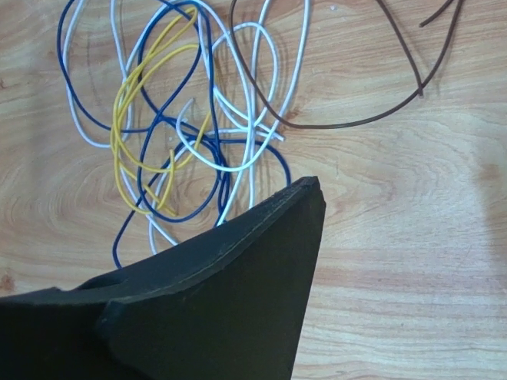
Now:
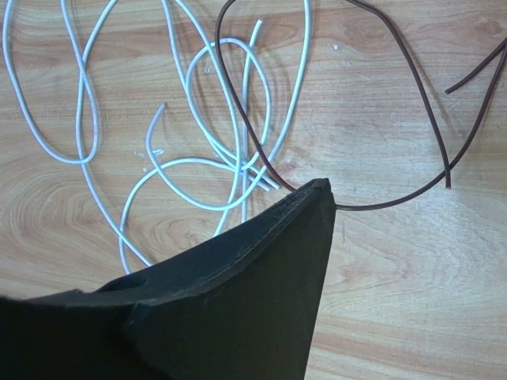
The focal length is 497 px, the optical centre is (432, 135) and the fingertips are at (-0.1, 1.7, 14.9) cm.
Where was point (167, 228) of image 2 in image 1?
[185, 189]
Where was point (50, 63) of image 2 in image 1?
[101, 59]
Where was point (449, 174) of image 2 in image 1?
[422, 92]
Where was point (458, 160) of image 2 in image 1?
[429, 79]
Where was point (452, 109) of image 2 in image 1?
[424, 42]
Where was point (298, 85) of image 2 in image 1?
[302, 43]
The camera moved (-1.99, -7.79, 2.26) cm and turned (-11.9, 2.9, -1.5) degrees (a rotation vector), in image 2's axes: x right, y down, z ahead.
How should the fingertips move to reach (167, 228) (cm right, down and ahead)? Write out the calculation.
In image 1: (185, 189)
Lens distortion: small
With the camera's turn undone = (185, 189) rotated by (11.9, -2.9, 1.5) degrees = (153, 78)
Parallax in y = 78 − 228 = -150 px
Pixels from centre = 78 − 135 = -57 px
Depth = (focal length × move down − pixels from centre × move ahead) / parallax = (497 × (-7.79) − (-57) × 2.26) / (-150) = (-3871.63 − (-128.82)) / (-150) = -3742.81 / (-150) = 25.0 cm
Right of the camera = (x − centre x) × depth / focal length = (167 − 432) × 25.0 / 497 = -13.3 cm
Down from the camera = (y − centre y) × depth / focal length = (228 − 135) × 25.0 / 497 = 4.7 cm
From the fingertips = (right, down, depth) − fingertips = (-13.3, 4.7, 25.0) − (-0.1, 1.7, 14.9) = (-13.2, 3.0, 10.1) cm
Between the fingers? no
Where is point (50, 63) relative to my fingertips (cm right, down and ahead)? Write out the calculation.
In image 1: (101, 59)
Lens distortion: small
With the camera's turn undone = (101, 59) rotated by (11.9, -2.9, 1.5) degrees = (46, -67)
Parallax in y = -67 − 63 = -130 px
Pixels from centre = -67 − 135 = -202 px
Depth = (focal length × move down − pixels from centre × move ahead) / parallax = (497 × (-7.79) − (-202) × 2.26) / (-130) = (-3871.63 − (-456.52)) / (-130) = -3415.11 / (-130) = 26.3 cm
Right of the camera ≈ -20.6 cm
Down from the camera ≈ -3.9 cm
From the fingertips = (right, down, depth) − fingertips = (-20.6, -3.9, 26.3) − (-0.1, 1.7, 14.9) = (-20.5, -5.6, 11.4) cm
Between the fingers? no
